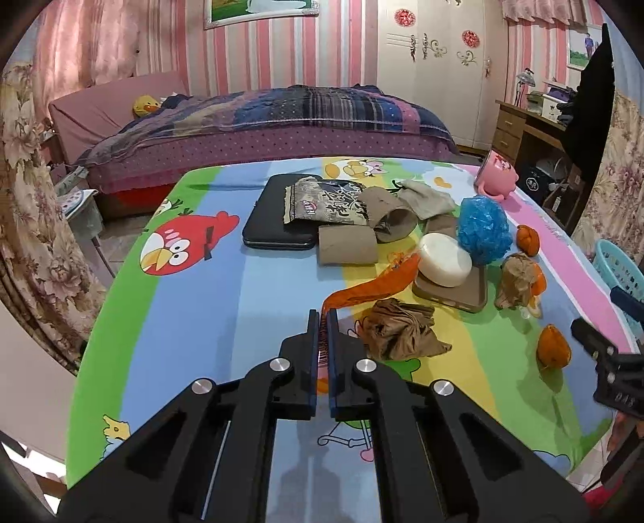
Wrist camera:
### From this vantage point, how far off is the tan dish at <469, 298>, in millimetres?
195 mm.

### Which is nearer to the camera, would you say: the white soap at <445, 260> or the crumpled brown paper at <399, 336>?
Pretty sure it's the crumpled brown paper.

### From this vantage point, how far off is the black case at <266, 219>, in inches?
Depth: 10.6 in.

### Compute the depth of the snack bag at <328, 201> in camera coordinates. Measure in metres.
Roughly 0.270 m from the viewpoint.

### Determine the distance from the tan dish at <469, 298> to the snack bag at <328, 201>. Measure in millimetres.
I get 176 mm.

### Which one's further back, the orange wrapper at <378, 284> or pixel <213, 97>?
Pixel <213, 97> is the more distant one.

